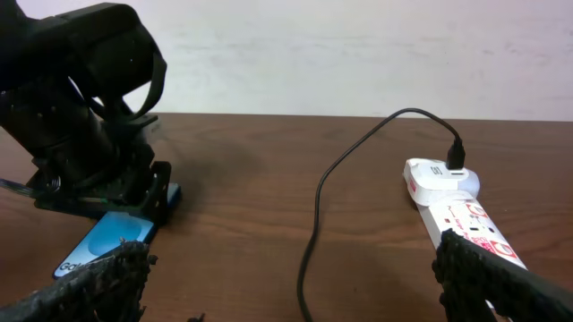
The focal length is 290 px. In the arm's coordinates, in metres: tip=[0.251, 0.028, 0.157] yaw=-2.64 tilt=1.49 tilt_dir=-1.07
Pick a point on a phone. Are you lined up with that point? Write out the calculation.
Phone: at (99, 246)
Spot straight below the gripper: below the picture
Offset right in the picture ~ -0.204 m
Offset up in the picture ~ 0.159 m
Picture right, in the arm's axes = (cos(yaw), sin(yaw)) = (cos(-2.64), sin(-2.64)) = (-0.877, -0.481)
Picture up, in the arm's axes = (-sin(yaw), cos(yaw)) = (0.481, -0.877)
Move = offset right * picture right + offset up * picture up = -0.204 * (-0.877, -0.481) + 0.159 * (0.481, -0.877) = (0.255, -0.041) m
New position = tip + move = (0.251, 0.028) + (0.255, -0.041) = (0.506, -0.013) m
Length of the move = sqrt(0.255**2 + (-0.041)**2) = 0.258 m
Lined up (within 0.02 m)? 0.258 >= 0.02, so no
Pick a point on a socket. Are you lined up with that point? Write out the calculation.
Socket: at (460, 216)
Spot straight below the gripper: below the picture
Offset right in the picture ~ 0.181 m
Offset up in the picture ~ 0.174 m
Picture right, in the arm's axes = (cos(yaw), sin(yaw)) = (cos(-2.64), sin(-2.64)) = (-0.877, -0.481)
Picture up, in the arm's axes = (-sin(yaw), cos(yaw)) = (0.481, -0.877)
Move = offset right * picture right + offset up * picture up = 0.181 * (-0.877, -0.481) + 0.174 * (0.481, -0.877) = (-0.075, -0.240) m
New position = tip + move = (0.251, 0.028) + (-0.075, -0.240) = (0.176, -0.212) m
Length of the move = sqrt((-0.075)**2 + (-0.240)**2) = 0.251 m
Lined up (within 0.02 m)? 0.251 >= 0.02, so no
